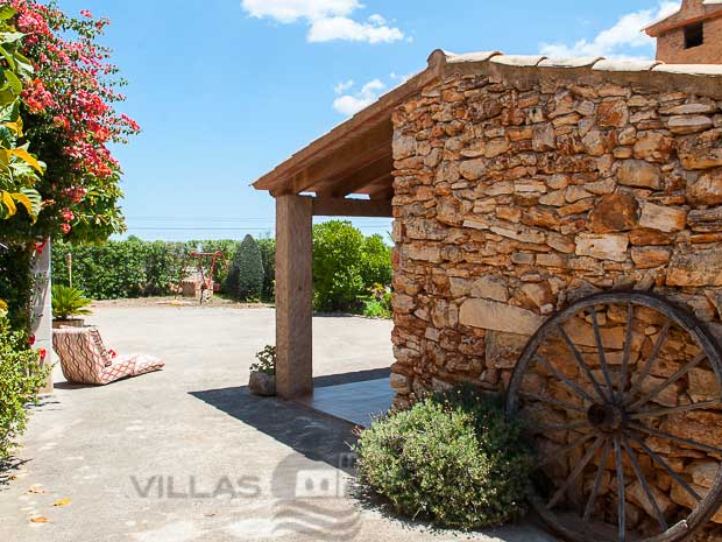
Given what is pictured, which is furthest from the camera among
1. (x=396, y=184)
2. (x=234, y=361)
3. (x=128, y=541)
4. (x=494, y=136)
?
(x=234, y=361)

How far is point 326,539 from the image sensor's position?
163 inches

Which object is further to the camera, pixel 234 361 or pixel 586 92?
pixel 234 361

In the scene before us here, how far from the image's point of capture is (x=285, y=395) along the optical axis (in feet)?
26.1

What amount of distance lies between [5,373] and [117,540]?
1.98 meters

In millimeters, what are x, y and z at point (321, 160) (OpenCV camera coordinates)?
(-464, -1314, 7231)

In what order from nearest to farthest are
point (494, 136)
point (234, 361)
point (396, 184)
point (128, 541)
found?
point (128, 541) → point (494, 136) → point (396, 184) → point (234, 361)

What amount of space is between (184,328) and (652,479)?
520 inches

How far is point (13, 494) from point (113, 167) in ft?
14.8

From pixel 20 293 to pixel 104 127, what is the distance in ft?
7.26

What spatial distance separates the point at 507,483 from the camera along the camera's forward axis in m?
4.30

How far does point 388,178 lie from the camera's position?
27.0ft

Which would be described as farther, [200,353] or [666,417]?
[200,353]

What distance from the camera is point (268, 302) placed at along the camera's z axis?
23.0 m

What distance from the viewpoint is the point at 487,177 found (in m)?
5.18

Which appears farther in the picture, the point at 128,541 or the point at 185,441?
the point at 185,441

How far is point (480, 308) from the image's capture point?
17.2ft

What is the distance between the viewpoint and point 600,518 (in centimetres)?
446

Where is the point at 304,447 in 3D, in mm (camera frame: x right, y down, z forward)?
(-561, 1744, 6037)

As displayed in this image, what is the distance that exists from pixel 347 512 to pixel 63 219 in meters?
4.91

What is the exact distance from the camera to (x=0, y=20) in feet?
10.6

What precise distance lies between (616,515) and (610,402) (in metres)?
0.87

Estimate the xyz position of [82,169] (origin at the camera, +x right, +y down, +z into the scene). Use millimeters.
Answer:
(-3273, -1189, 7091)
